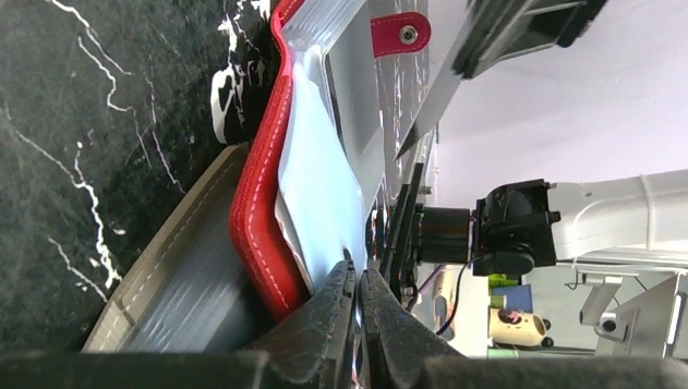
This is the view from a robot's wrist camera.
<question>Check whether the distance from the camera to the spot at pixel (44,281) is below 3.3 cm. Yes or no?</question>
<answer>No</answer>
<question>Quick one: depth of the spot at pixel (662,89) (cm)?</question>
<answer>63.1 cm</answer>
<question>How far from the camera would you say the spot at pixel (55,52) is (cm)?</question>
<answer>8.2 cm</answer>
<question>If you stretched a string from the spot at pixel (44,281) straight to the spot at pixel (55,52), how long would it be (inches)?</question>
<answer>1.5 in</answer>
